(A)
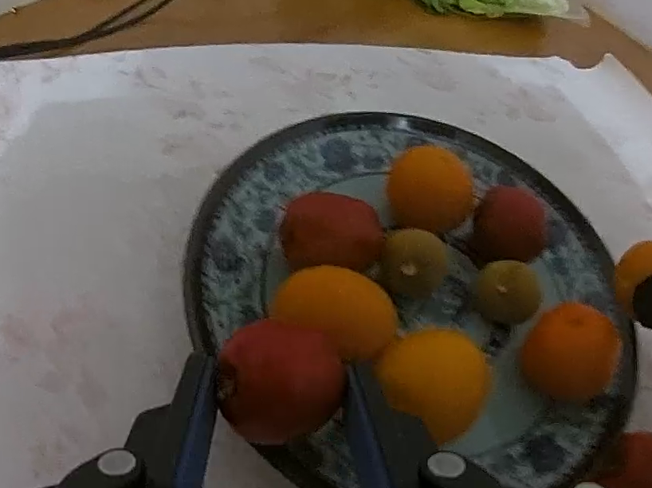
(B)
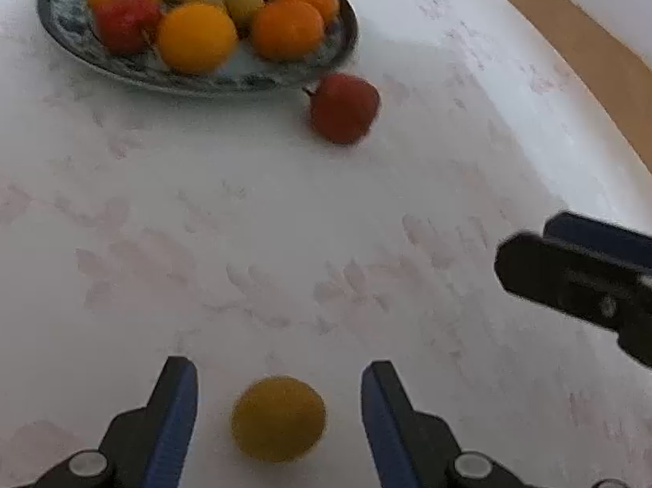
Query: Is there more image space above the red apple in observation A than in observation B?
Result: yes
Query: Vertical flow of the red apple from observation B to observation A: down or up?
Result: down
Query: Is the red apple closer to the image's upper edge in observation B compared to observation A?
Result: yes
